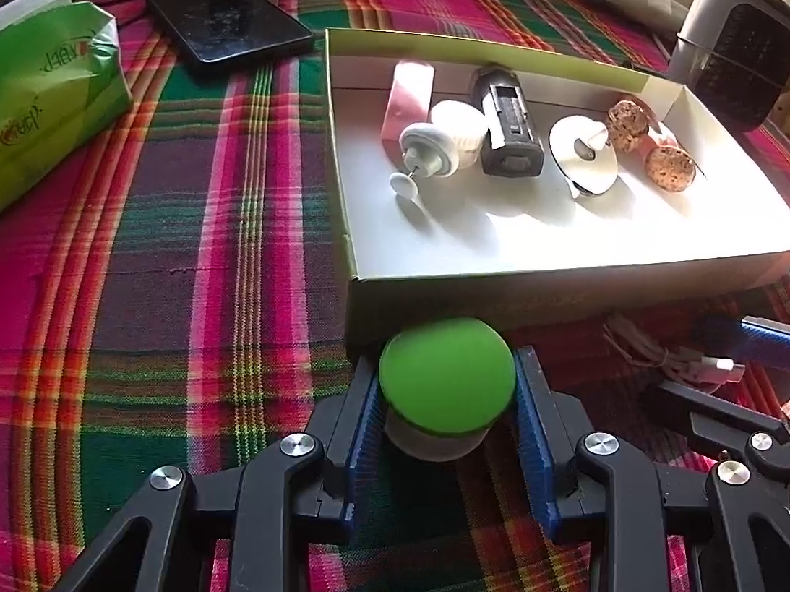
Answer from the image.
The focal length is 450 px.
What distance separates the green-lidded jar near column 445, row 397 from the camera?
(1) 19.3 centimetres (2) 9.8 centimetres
2
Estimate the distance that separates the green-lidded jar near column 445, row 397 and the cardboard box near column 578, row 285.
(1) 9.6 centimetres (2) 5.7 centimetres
2
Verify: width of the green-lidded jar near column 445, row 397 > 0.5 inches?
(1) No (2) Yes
2
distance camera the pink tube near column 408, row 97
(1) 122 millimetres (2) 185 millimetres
2
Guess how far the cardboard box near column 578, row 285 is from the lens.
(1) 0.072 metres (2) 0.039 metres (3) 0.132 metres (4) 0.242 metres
3
